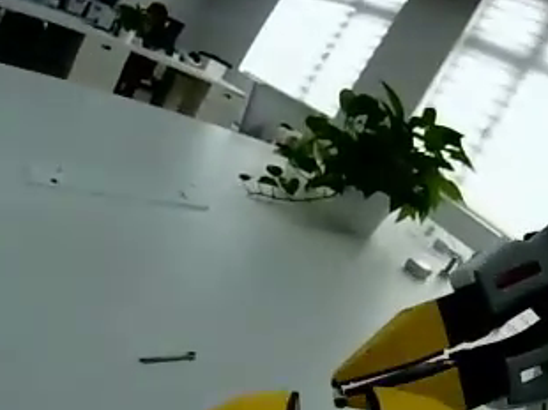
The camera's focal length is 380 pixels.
Please tell me the depth of pixel (388, 0) as seen from the camera. In centimeters, please. No need to be exact. Write numbers in words. three hundred four centimetres
If you measured from the camera, how much farther would pixel (324, 159) be than pixel (239, 292)? In centimeters, please. No need to be exact. Write numbers in words. forty-one centimetres
How far into the scene is pixel (361, 402), counting from the camera? In centimeters, please. No need to be exact. Write numbers in words. twelve centimetres
